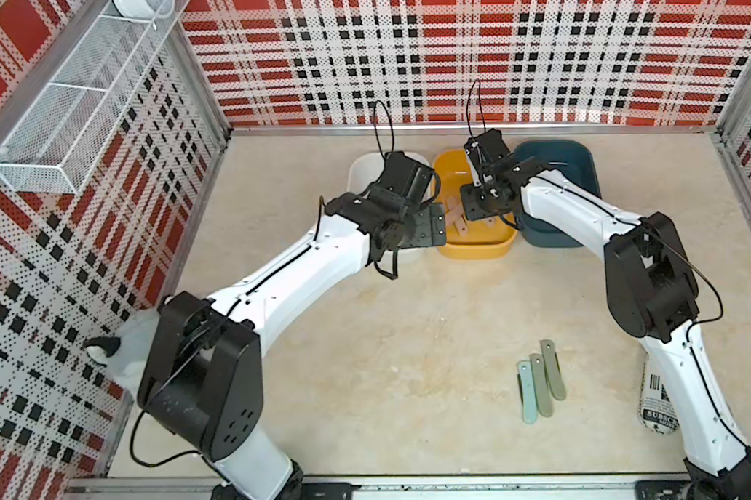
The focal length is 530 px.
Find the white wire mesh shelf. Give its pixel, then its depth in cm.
(62, 128), 71.8 cm
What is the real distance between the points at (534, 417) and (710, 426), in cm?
27.5
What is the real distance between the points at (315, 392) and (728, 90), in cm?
106.2
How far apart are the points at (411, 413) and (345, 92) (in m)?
0.710
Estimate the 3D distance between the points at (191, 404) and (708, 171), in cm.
108.9
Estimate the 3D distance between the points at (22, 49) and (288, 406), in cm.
63.2
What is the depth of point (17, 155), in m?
0.656
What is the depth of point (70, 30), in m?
0.775
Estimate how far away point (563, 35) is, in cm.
111.3
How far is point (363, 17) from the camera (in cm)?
106.9
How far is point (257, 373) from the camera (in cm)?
46.6
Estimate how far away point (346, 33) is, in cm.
109.2
